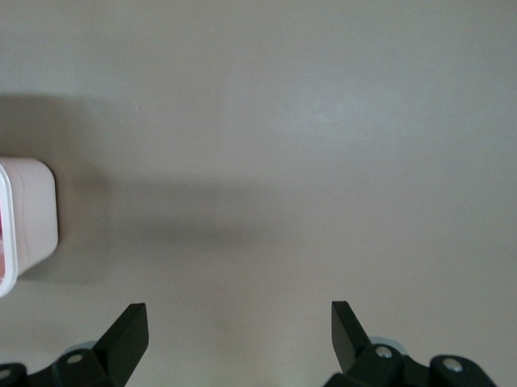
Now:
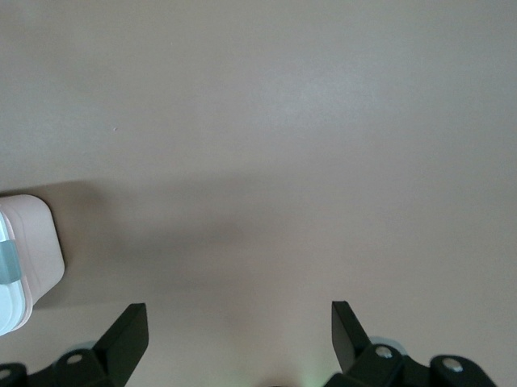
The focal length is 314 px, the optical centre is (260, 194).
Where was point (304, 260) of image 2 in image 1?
[309, 278]
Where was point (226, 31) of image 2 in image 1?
[271, 25]
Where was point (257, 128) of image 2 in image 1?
[285, 131]
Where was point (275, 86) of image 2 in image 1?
[312, 91]
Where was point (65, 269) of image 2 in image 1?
[59, 244]
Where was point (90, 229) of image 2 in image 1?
[92, 206]
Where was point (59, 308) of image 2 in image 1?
[44, 283]
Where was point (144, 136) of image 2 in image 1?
[166, 120]
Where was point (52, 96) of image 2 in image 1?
[78, 62]
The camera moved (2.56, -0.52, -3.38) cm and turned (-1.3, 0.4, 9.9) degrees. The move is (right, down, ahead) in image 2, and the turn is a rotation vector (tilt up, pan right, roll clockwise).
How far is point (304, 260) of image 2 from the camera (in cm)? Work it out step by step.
In image 1: (309, 278)
Lens distortion: small
Corrected for the turn = (309, 278) rotated by (1.3, -0.4, -9.9) degrees = (320, 261)
Parallax in x = 320 - 304 = 16 px
Pixels from centre = 320 - 260 = 60 px
Depth = (focal length · move right - pixels from centre · move ahead) / parallax = (314 · 2.56 - 60 · (-3.38)) / 16 = (803.84 - (-202.8)) / 16 = 1006.64 / 16 = 62.9 cm
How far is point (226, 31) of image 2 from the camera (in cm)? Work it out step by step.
In image 1: (271, 25)
Lens distortion: small
Corrected for the turn = (271, 25) rotated by (1.3, -0.4, -9.9) degrees = (239, 17)
Parallax in y = 17 - 31 = -14 px
Pixels from centre = 17 - 194 = -177 px
Depth = (focal length · move down - pixels from centre · move ahead) / parallax = (314 · (-0.52) - (-177) · (-3.38)) / (-14) = (-163.28 - 598.26) / (-14) = -761.54 / (-14) = 54.4 cm
